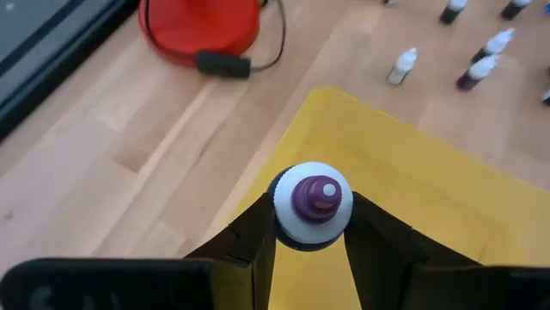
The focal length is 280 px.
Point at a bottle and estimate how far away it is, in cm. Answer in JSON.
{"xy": [406, 61], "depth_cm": 29.7}
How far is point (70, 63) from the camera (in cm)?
31.8
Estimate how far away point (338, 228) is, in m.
0.091
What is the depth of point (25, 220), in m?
0.258
